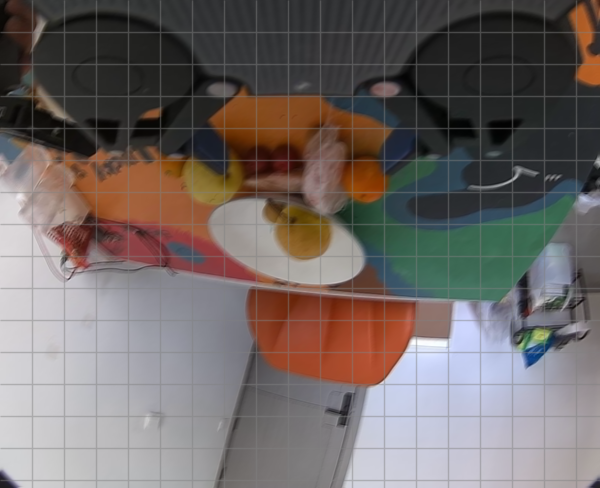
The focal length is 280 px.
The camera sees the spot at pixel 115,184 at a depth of 38.7 cm.
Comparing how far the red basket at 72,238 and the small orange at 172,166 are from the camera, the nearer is the small orange.
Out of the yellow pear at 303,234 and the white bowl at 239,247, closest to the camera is the yellow pear.
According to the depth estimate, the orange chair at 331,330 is 77.6 cm from the camera.
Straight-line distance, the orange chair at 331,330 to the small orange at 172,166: 65.3 cm.
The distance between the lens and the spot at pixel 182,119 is 7.1 cm.
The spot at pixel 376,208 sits 30.3 cm from the camera.
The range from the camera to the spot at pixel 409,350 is 165.6 cm.
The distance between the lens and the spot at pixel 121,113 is 6.0 cm.
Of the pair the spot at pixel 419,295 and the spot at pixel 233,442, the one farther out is the spot at pixel 233,442.
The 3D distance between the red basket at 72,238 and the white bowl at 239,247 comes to 52.2 cm.
